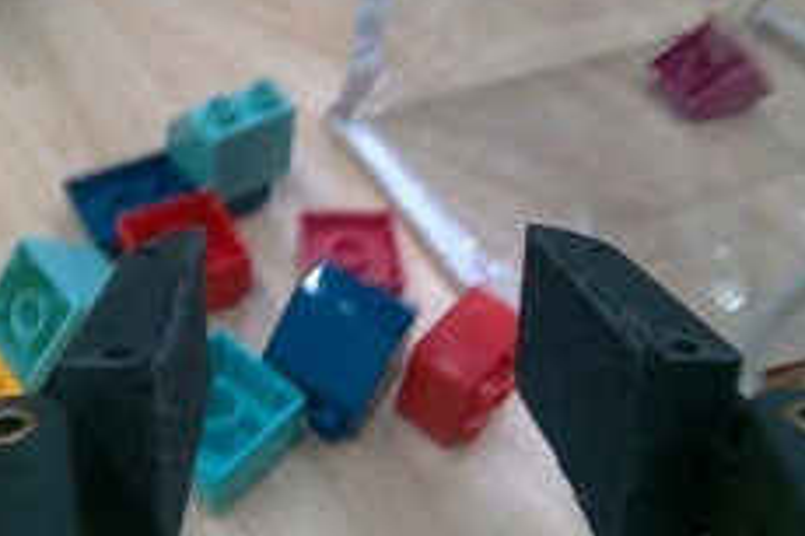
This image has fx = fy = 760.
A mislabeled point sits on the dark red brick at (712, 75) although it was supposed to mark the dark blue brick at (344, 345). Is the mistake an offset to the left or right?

Right.

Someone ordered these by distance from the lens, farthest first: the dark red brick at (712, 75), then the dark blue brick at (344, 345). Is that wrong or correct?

Correct.

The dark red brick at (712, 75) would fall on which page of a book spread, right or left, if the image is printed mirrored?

Left.

